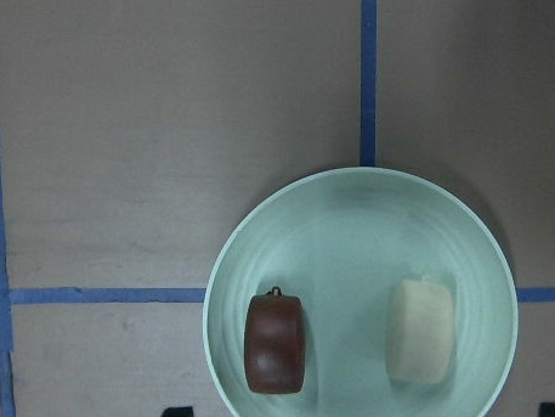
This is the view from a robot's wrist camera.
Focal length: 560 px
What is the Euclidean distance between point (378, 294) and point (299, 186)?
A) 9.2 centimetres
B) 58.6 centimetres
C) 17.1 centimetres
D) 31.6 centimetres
A
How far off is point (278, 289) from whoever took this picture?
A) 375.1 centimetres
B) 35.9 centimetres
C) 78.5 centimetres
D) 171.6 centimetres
B
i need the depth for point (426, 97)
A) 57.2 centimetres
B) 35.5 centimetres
B
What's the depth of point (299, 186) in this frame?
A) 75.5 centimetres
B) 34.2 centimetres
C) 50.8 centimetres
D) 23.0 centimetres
B
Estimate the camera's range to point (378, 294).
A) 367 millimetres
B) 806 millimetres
A
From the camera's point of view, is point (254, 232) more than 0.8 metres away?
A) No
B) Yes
A
